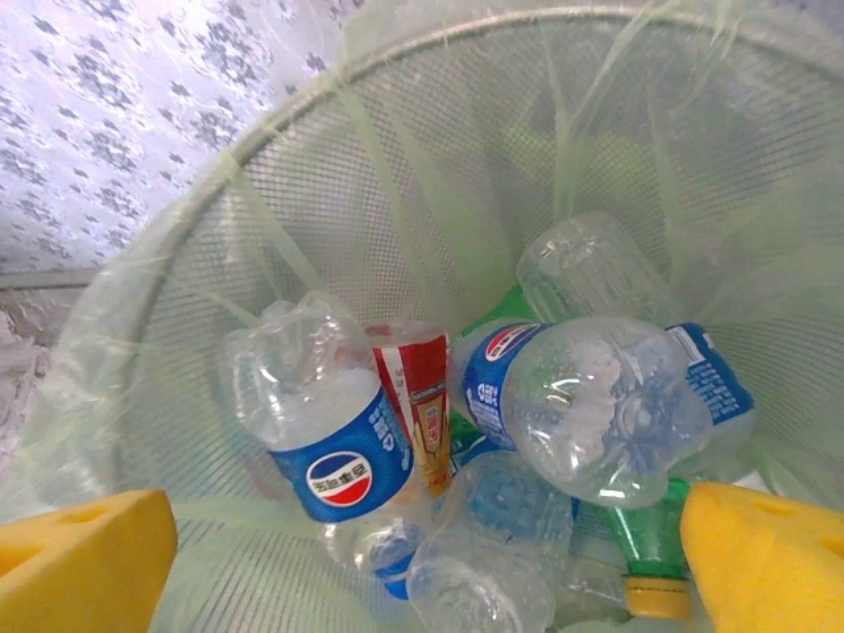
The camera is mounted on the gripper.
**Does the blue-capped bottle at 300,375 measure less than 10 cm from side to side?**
Yes

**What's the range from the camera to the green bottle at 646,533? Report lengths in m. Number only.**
0.255

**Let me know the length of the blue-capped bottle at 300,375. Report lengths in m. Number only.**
0.145

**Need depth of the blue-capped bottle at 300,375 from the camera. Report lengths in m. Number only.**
0.212

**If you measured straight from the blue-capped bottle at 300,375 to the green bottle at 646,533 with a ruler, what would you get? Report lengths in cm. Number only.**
18.8

